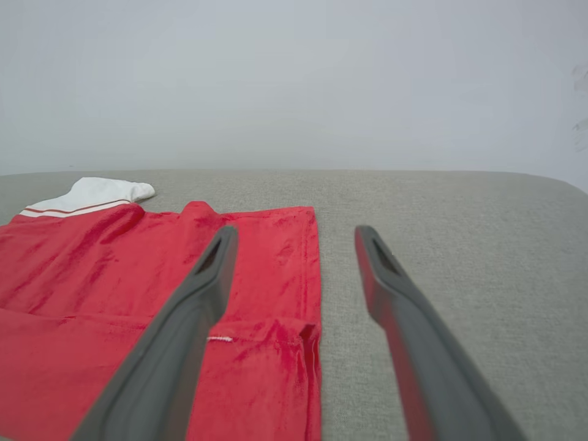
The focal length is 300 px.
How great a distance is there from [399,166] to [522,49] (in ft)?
0.91

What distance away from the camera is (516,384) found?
0.20 meters

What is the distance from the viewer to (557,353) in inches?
8.45

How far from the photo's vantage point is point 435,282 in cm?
26.9

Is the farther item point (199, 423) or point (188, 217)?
point (188, 217)

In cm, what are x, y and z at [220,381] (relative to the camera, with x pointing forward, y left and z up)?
(21.0, 5.1, -11.3)

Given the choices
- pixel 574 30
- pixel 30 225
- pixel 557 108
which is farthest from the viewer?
pixel 557 108

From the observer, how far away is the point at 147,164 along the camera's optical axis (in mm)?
715

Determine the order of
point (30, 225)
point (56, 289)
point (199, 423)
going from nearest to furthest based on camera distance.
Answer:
point (199, 423) → point (56, 289) → point (30, 225)

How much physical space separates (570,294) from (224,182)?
0.41 m

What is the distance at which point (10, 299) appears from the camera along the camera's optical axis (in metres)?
0.28

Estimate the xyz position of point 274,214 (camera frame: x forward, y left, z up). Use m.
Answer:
(0.359, 0.024, 0.007)

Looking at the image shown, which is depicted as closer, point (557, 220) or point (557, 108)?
point (557, 220)

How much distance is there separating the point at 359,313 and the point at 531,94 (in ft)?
1.79

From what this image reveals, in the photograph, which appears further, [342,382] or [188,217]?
[188,217]

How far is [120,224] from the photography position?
1.142 ft

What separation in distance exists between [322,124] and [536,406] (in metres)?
0.53

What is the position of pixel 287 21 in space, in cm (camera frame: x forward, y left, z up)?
(50.9, 1.1, 34.4)

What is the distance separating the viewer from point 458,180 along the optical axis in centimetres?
42.3

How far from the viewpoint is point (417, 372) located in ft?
0.21

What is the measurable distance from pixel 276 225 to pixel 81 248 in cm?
21.6

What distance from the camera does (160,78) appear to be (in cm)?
59.4

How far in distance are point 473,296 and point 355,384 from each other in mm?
131
